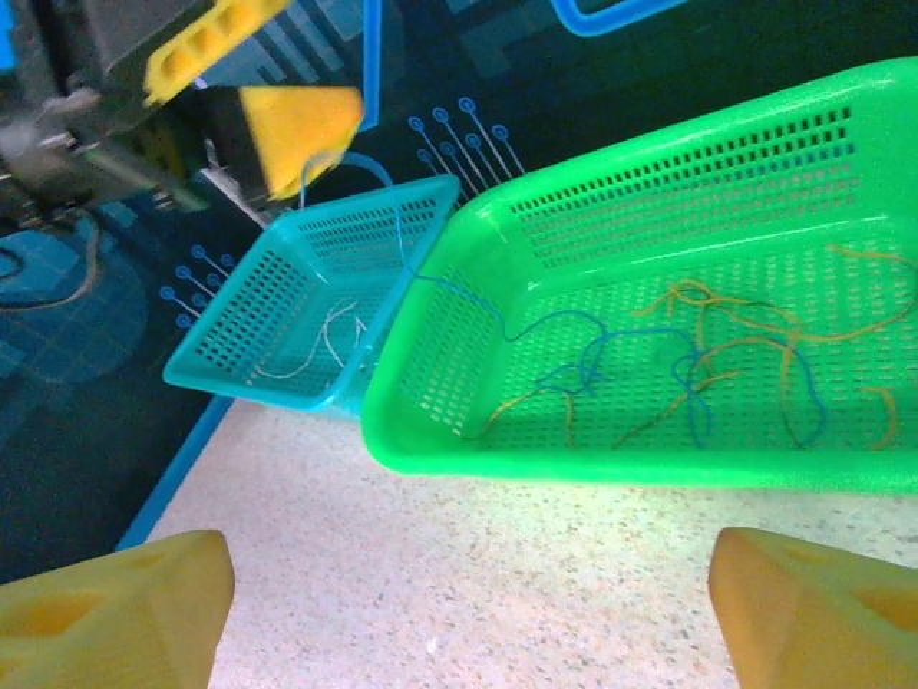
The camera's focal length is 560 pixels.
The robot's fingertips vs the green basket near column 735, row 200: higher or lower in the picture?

The robot's fingertips are lower in the picture.

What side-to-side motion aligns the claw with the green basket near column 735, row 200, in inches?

About 7.7 in right.

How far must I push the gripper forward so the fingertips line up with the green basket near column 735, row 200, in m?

It's 0.343 m.

